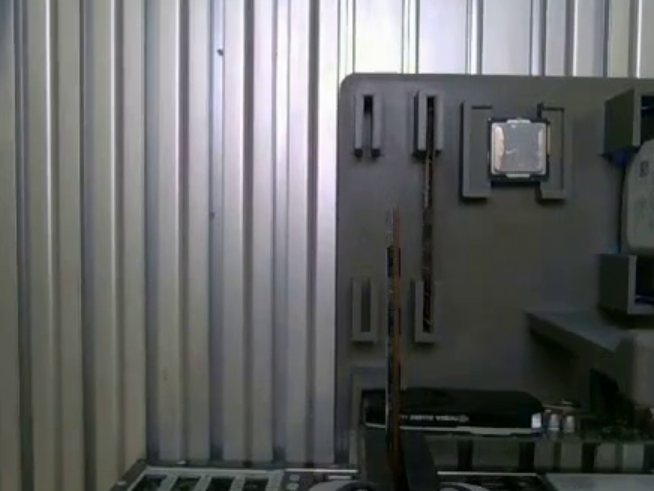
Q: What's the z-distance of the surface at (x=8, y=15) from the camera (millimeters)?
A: That's 369 millimeters.
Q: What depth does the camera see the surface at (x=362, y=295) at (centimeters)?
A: I'd say 34.6 centimeters.
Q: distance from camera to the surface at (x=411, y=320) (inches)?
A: Approximately 13.8 inches.
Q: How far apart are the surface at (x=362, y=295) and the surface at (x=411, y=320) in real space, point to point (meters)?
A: Approximately 0.034 meters.
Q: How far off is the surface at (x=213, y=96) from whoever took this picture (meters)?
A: I'd say 0.366 meters.
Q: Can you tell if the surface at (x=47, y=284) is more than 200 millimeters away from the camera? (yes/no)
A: yes
